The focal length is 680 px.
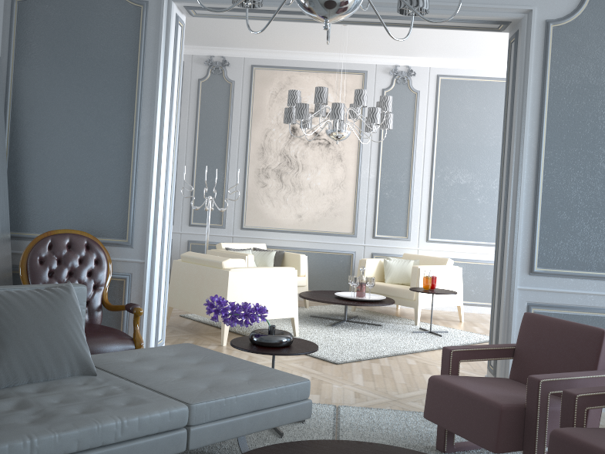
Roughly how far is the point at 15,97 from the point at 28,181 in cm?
51

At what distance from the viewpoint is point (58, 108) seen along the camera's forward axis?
401 centimetres

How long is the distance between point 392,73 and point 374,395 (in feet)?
14.7

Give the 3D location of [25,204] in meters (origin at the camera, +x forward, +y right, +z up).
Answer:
(4.04, -1.64, 0.13)

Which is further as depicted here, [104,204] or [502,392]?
[104,204]

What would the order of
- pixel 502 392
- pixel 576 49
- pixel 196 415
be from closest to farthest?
1. pixel 196 415
2. pixel 502 392
3. pixel 576 49

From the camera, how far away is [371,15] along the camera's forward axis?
3964 millimetres

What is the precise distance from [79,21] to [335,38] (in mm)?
3312

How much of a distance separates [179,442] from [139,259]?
6.30ft

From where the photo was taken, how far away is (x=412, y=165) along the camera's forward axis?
7.49 m

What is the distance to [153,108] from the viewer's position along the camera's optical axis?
3976 millimetres

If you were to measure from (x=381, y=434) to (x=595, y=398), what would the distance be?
1106 mm

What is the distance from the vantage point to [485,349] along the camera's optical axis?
307cm

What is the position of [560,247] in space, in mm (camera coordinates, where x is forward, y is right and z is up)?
(3858, 1456, -117)

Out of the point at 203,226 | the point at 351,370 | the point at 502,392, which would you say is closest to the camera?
the point at 502,392

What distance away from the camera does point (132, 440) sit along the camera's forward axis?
2121 millimetres

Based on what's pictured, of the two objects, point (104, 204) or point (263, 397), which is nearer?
point (263, 397)

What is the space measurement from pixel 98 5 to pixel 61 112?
26.0 inches

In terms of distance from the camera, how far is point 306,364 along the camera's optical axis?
4539 mm

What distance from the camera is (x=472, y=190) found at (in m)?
7.47

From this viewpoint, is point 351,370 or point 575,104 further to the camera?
point 351,370

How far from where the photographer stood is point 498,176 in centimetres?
745

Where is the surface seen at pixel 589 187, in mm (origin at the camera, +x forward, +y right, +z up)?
(3839, 1617, 222)
